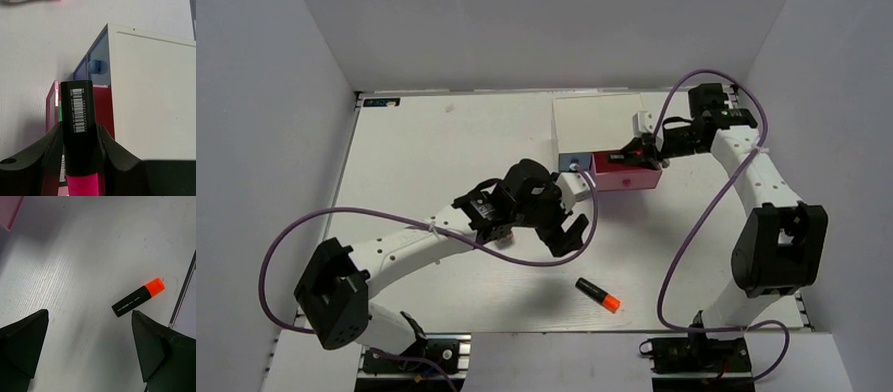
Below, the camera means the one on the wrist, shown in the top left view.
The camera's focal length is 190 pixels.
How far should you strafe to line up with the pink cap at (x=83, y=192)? Right 0.3cm
